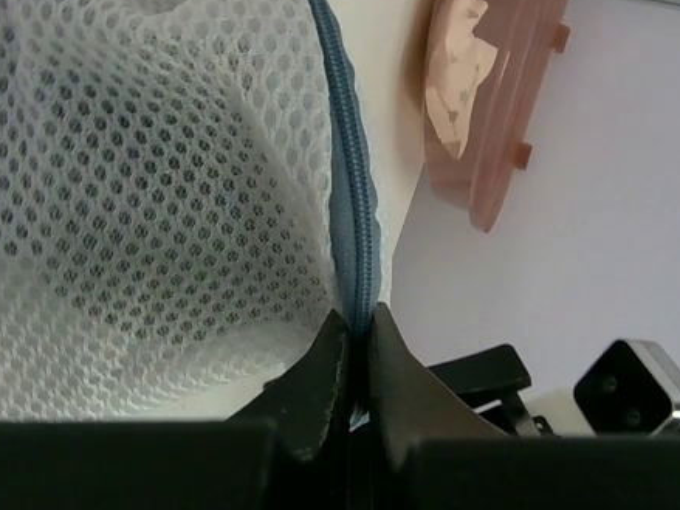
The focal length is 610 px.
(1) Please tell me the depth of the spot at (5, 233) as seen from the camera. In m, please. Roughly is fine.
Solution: 0.14 m
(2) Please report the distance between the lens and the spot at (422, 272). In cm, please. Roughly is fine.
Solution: 87 cm
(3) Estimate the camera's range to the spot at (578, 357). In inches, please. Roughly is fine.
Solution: 31 in
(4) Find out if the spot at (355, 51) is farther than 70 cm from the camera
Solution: Nope
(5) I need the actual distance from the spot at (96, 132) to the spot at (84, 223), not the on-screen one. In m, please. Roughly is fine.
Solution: 0.02 m
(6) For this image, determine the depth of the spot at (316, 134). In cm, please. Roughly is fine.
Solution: 13 cm
